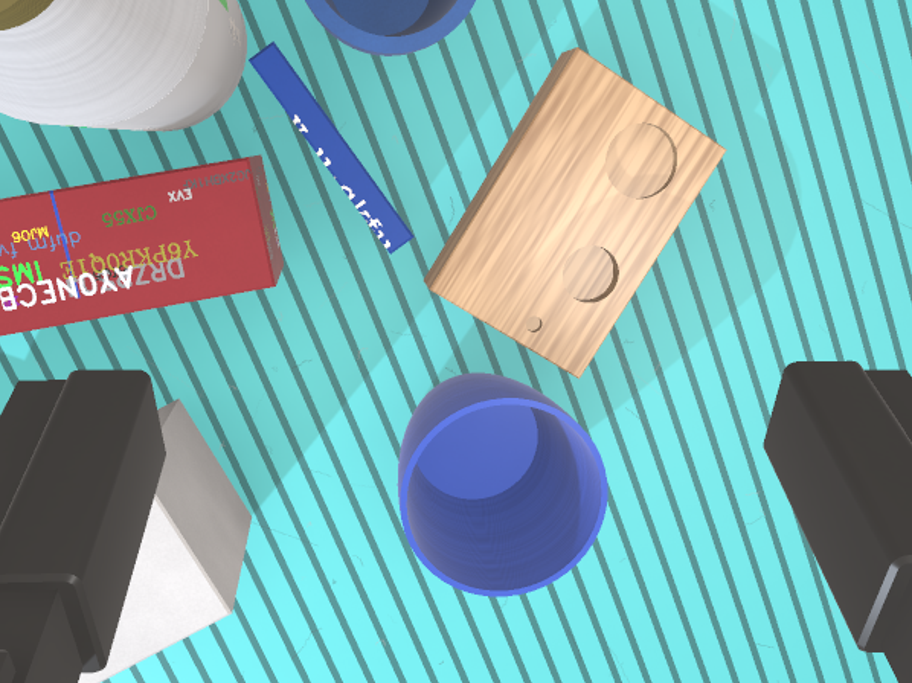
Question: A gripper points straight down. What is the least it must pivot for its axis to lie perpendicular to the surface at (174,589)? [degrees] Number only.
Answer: 0

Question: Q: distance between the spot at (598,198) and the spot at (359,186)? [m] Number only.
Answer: 0.08

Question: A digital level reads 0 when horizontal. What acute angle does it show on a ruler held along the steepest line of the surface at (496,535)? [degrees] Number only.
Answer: 82

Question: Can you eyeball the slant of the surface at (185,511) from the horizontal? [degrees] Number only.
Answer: 90

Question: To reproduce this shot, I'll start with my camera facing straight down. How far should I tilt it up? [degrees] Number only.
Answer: 14

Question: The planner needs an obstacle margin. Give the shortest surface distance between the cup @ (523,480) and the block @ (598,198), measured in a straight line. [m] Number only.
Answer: 0.01

